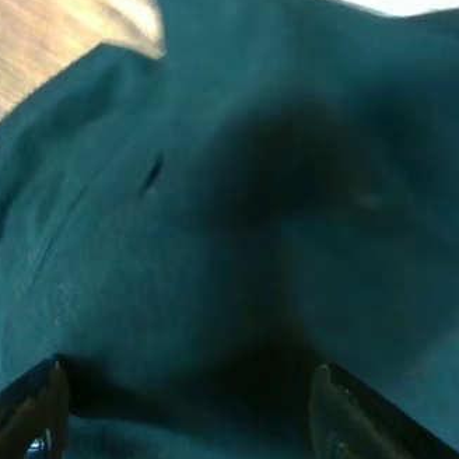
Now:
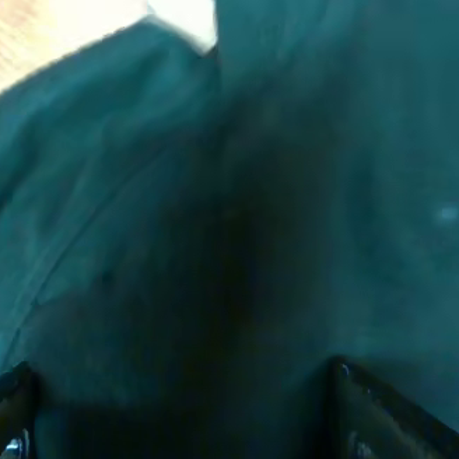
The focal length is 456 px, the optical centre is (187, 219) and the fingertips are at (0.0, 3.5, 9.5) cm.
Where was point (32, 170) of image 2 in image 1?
[32, 175]
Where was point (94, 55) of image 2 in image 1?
[62, 79]
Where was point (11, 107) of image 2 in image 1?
[11, 123]
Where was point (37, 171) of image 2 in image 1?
[35, 176]
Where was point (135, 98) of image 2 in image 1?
[103, 108]
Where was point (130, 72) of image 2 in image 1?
[96, 87]
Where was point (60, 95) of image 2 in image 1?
[42, 114]
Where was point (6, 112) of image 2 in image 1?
[8, 127]
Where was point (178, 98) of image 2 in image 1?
[136, 98]
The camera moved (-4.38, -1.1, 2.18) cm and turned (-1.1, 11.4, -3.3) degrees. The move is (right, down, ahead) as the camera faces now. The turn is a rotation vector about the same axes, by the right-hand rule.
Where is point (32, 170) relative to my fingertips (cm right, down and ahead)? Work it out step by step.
Match in image 1: (32, 175)
Lens distortion: small
Without the rotation = (32, 175) rotated by (1.1, -11.4, 3.3) degrees = (-75, 149)
Shift in x = -75 - 32 = -107 px
Pixels from centre = -75 - 187 = -262 px
Depth = (focal length × move right - pixels from centre × move ahead) / shift = (456 × (-4.38) - (-262) × 2.18) / (-107) = (-1997.28 - (-571.16)) / (-107) = -1426.12 / (-107) = 13.3 cm
Right of the camera = (x - centre x) × depth / focal length = (32 - 187) × 13.3 / 456 = -4.5 cm
Down from the camera = (y - centre y) × depth / focal length = (170 - 219) × 13.3 / 456 = -1.4 cm
Offset = (right, down, depth) - fingertips = (-4.5, -1.4, 13.3) - (0.0, 3.5, 9.5) = (-4.5, -4.9, 3.8) cm
Would closing now pinch that exact spot? no
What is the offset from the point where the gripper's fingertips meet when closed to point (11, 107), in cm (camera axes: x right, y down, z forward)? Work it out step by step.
Match in image 1: (11, 123)
Lens distortion: small
Without the rotation = (11, 123) rotated by (1.1, -11.4, 3.3) degrees = (-98, 89)
Shift in x = -98 - 11 = -109 px
Pixels from centre = -98 - 187 = -285 px
Depth = (focal length × move right - pixels from centre × move ahead) / shift = (456 × (-4.38) - (-285) × 2.18) / (-109) = (-1997.28 - (-621.3)) / (-109) = -1375.98 / (-109) = 12.6 cm
Right of the camera = (x - centre x) × depth / focal length = (11 - 187) × 12.6 / 456 = -4.9 cm
Down from the camera = (y - centre y) × depth / focal length = (107 - 219) × 12.6 / 456 = -3.1 cm
Offset = (right, down, depth) - fingertips = (-4.9, -3.1, 12.6) - (0.0, 3.5, 9.5) = (-4.9, -6.6, 3.1) cm
Would closing now pinch that exact spot? no
